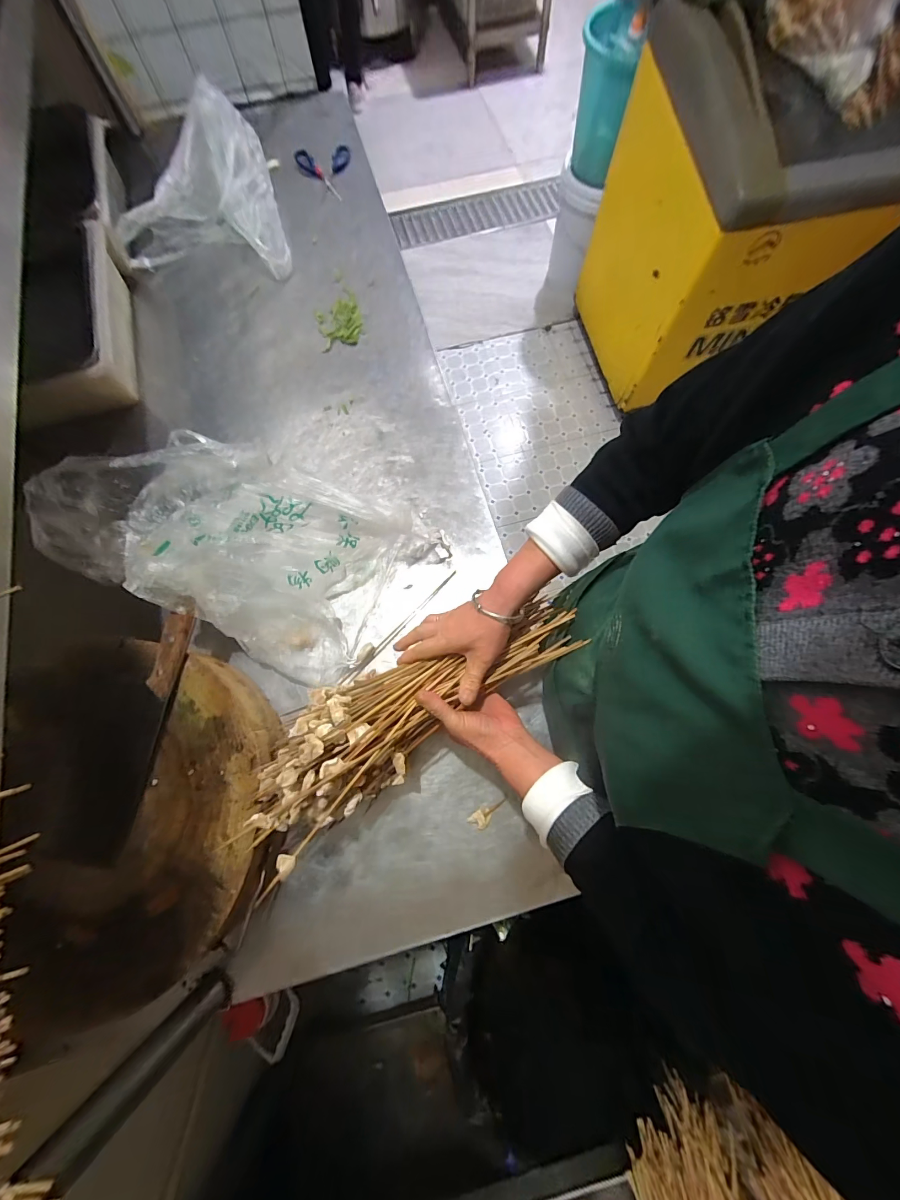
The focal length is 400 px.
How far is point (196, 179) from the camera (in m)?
0.74
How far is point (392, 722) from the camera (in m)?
0.39
